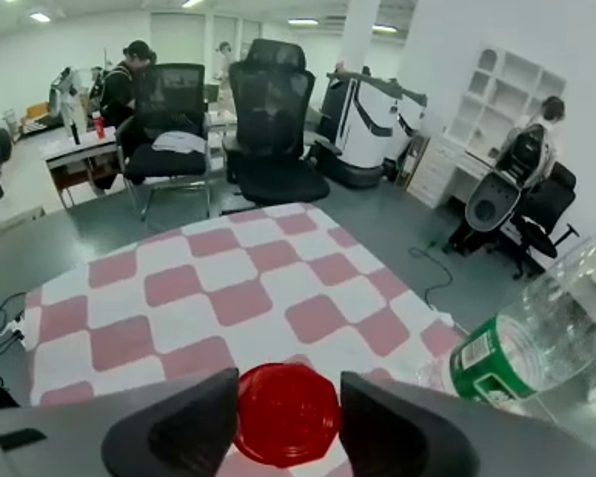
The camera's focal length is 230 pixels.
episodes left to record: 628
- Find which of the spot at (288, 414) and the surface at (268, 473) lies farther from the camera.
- The surface at (268, 473), I'd say.
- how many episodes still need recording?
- 628 episodes
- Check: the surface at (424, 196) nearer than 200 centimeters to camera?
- no
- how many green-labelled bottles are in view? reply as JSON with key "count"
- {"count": 1}
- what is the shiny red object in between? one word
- Jaws
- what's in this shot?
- A gripper holds a shiny red round object above a pink and white checkered surface, with a clear plastic bottle to the right and an office with chairs and people behind.
